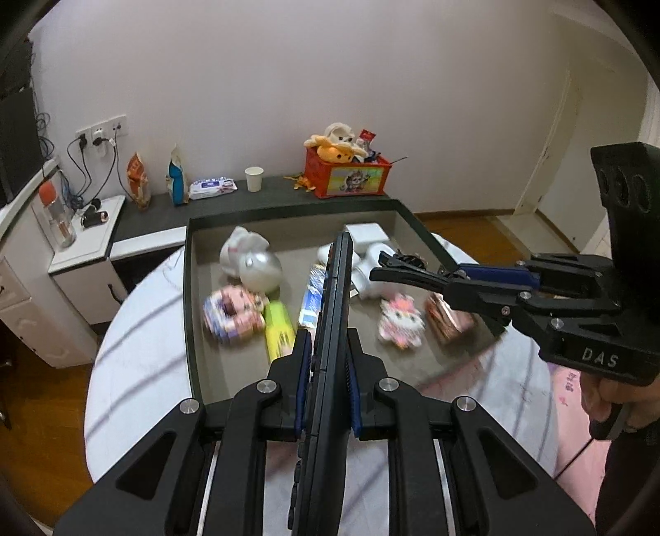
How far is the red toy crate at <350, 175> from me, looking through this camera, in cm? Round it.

97 centimetres

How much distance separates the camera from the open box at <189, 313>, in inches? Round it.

7 inches

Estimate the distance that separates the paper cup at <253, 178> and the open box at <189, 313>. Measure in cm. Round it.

86 centimetres

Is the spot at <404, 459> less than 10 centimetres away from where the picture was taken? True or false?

true

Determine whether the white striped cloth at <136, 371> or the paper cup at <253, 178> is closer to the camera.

the white striped cloth

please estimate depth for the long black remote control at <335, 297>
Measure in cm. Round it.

11 centimetres

